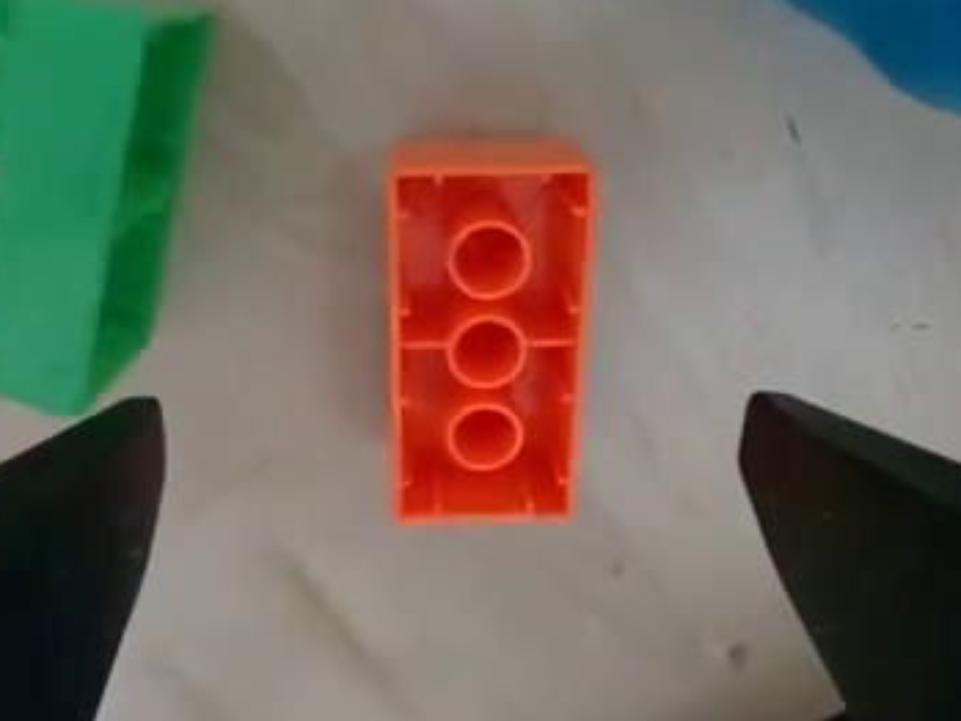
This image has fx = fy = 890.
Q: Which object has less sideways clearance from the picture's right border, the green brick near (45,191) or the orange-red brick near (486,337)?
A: The orange-red brick.
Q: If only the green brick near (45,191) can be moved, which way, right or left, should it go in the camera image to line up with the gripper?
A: Right.
